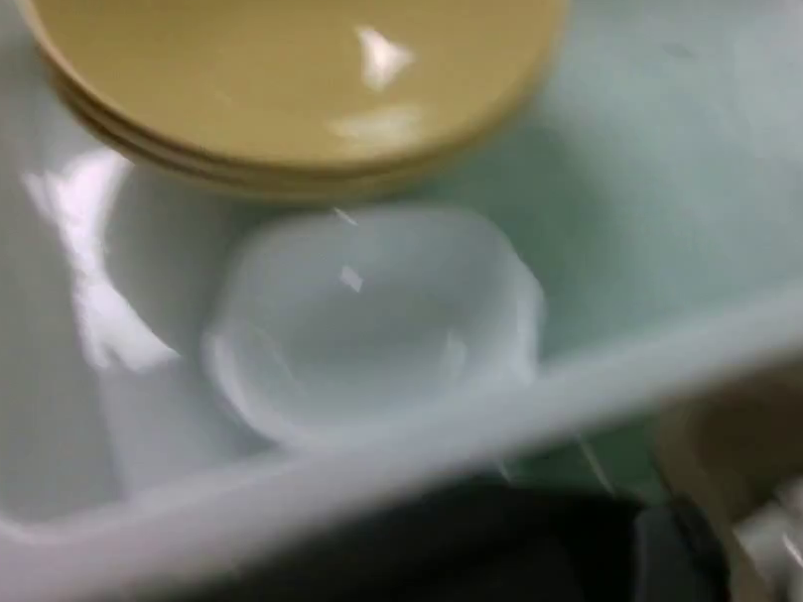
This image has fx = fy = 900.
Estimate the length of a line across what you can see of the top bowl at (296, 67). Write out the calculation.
True size ≈ 18.7 cm
Edges: (61, 69), (544, 69)
Size in pixels = 544 - 61 = 483 px
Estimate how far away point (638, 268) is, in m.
0.46
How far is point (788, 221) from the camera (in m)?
0.49
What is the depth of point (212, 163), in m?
0.34
